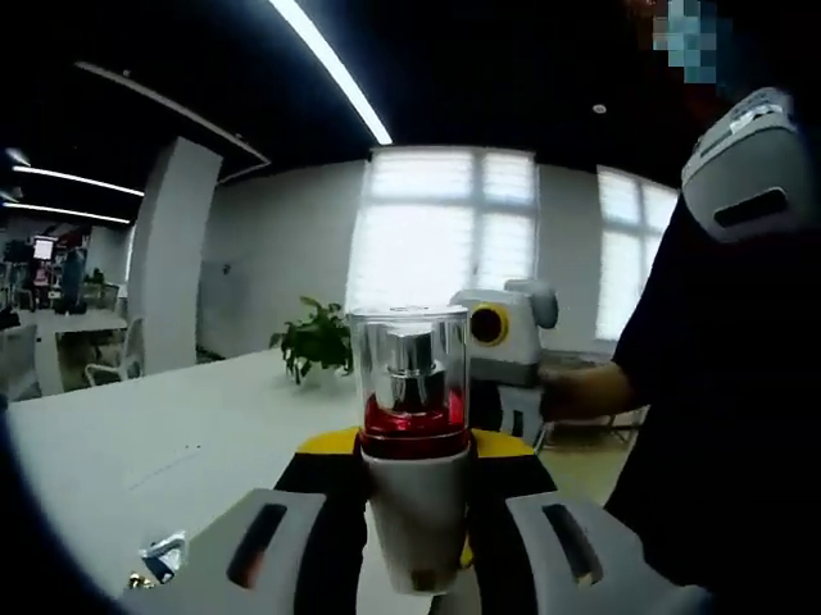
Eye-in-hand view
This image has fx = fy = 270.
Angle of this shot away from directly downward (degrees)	87 deg
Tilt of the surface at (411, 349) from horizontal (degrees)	83 deg
